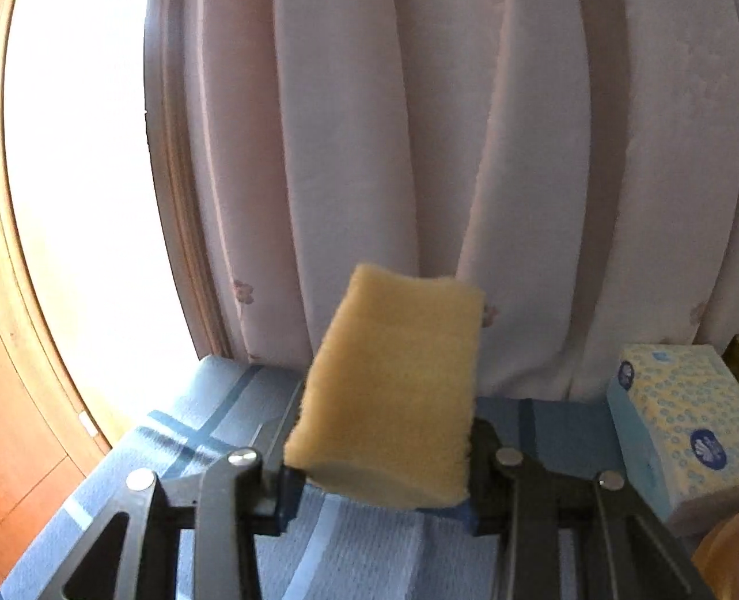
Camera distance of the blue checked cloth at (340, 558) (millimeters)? 137 mm
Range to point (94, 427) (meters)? 0.836 m
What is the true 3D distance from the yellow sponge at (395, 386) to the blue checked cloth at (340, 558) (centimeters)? 12.0 cm
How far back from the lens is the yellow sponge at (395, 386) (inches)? 3.2 in
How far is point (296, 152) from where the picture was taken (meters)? 0.171 m
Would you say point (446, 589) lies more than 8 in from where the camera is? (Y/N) N
